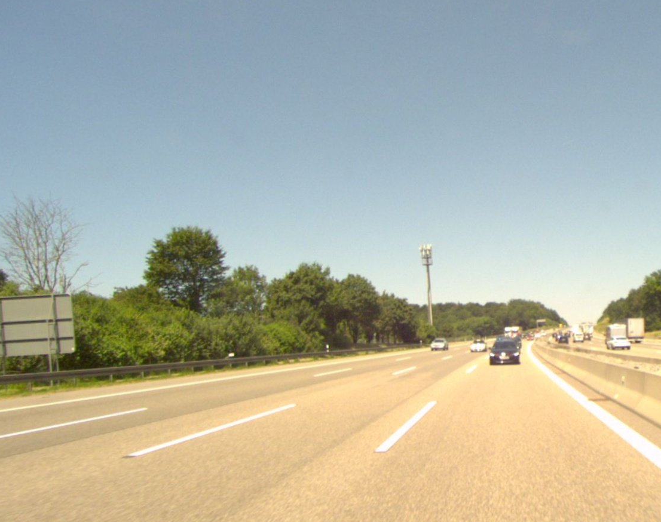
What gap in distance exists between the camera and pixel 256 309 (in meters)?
57.0

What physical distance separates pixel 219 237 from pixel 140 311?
32.4 ft

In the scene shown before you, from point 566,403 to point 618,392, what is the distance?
1.46 m

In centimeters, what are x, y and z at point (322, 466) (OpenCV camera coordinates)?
(-7, 278, 746)

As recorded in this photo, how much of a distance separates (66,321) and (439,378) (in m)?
15.2

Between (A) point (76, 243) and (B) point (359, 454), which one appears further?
(A) point (76, 243)

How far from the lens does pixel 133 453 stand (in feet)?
31.4

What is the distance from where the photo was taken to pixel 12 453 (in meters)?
10.5

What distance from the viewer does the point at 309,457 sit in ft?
26.6

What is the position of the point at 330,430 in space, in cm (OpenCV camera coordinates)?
(6, 320, 1045)

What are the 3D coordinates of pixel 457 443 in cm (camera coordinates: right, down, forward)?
(197, 285, 813)

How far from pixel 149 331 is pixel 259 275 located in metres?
20.9

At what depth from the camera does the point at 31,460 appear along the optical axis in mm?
9691

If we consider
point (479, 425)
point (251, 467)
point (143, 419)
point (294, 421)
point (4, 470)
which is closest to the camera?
point (251, 467)

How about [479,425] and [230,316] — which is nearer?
[479,425]

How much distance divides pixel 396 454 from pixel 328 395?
995 centimetres

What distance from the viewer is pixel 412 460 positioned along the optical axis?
726cm

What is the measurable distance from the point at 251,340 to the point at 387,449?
4212 centimetres

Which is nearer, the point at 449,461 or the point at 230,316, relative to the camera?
the point at 449,461

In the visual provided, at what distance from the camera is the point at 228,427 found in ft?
38.9

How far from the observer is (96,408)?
17.2 m

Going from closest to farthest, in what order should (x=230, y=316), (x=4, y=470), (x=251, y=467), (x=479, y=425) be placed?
1. (x=251, y=467)
2. (x=4, y=470)
3. (x=479, y=425)
4. (x=230, y=316)

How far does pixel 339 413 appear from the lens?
42.8 ft
